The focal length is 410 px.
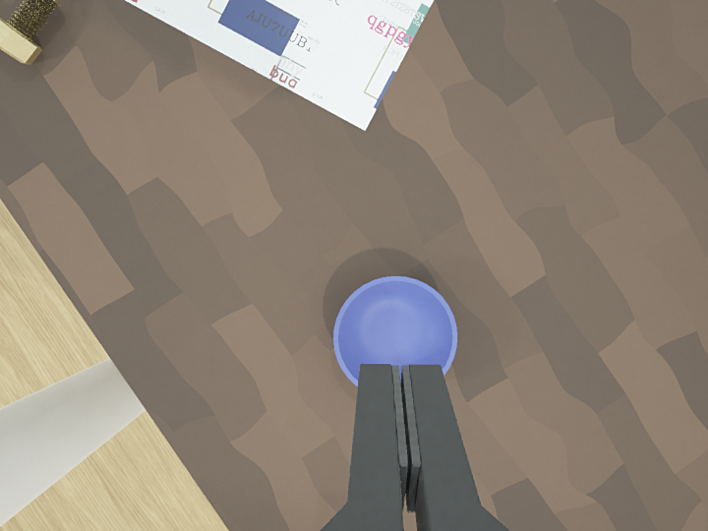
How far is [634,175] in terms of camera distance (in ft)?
0.92

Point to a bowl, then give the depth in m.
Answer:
[394,326], 0.277 m

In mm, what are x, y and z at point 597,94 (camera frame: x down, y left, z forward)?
(-117, -166, 277)

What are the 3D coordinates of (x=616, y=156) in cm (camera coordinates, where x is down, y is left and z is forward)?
(-7.5, -18.0, 27.9)

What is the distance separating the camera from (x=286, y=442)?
0.931 ft

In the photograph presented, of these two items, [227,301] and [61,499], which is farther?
[61,499]

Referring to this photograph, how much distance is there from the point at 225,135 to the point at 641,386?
0.34 m

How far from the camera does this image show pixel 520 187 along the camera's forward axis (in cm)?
27.9

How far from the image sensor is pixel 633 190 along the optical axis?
280 millimetres

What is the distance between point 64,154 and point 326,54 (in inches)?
7.46

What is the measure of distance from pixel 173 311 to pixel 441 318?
182 mm

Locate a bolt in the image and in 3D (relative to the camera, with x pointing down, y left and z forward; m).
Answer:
(25, 29), at (-0.148, 0.206, 0.254)

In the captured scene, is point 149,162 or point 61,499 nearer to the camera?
point 149,162

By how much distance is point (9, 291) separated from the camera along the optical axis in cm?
89.7

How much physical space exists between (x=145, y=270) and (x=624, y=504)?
0.38 metres

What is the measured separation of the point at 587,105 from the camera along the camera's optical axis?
27.7 cm

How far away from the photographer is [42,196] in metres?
0.27

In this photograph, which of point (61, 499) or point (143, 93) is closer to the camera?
point (143, 93)

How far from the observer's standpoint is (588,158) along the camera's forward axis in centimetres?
27.9
